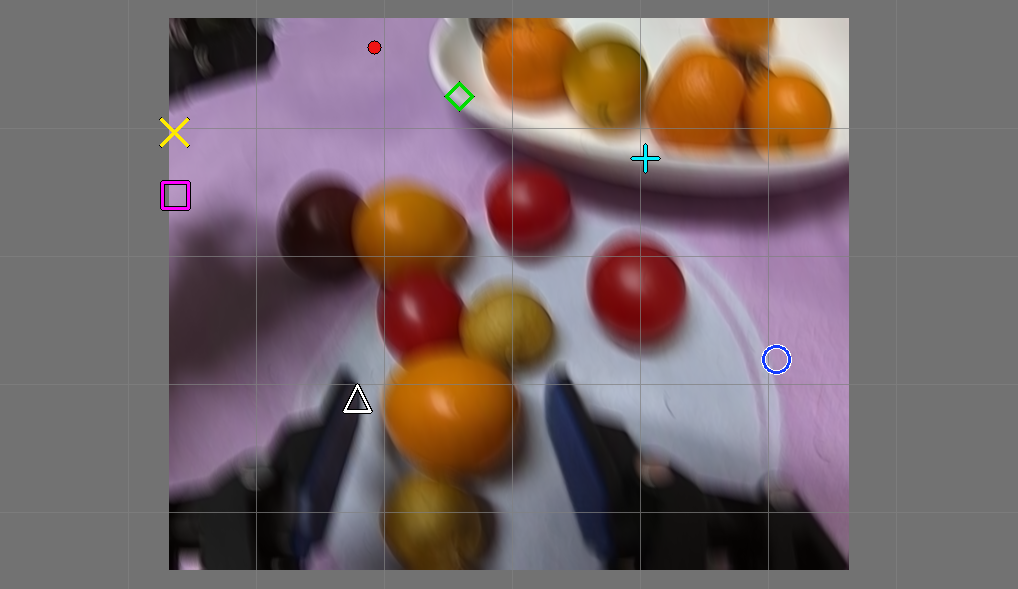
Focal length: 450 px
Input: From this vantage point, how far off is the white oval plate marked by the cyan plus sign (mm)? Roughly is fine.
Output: 130
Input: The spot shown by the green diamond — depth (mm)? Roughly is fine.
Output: 169
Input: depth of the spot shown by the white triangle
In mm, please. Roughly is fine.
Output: 116
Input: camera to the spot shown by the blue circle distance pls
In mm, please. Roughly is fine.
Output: 122
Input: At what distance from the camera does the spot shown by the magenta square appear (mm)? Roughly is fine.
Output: 247
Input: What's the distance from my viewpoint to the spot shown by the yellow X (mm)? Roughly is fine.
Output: 304
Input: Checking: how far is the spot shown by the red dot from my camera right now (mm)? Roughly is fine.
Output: 301
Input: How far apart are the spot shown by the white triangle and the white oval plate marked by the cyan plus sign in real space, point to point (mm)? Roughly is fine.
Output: 111
